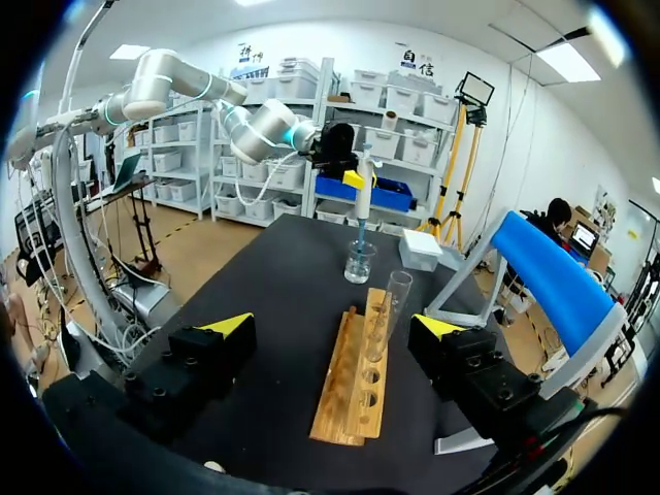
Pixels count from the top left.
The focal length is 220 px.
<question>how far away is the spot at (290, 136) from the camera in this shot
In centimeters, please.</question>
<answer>About 51.7cm.</answer>
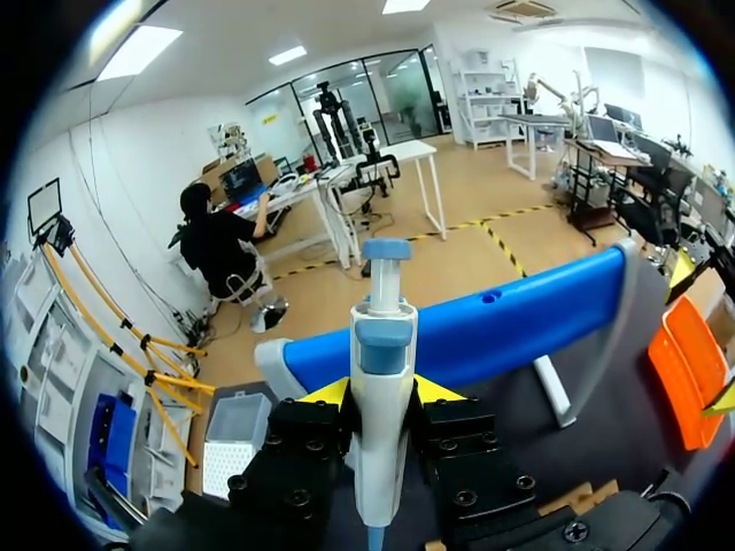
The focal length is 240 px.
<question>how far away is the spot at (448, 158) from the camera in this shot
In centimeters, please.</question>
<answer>About 331.5cm.</answer>
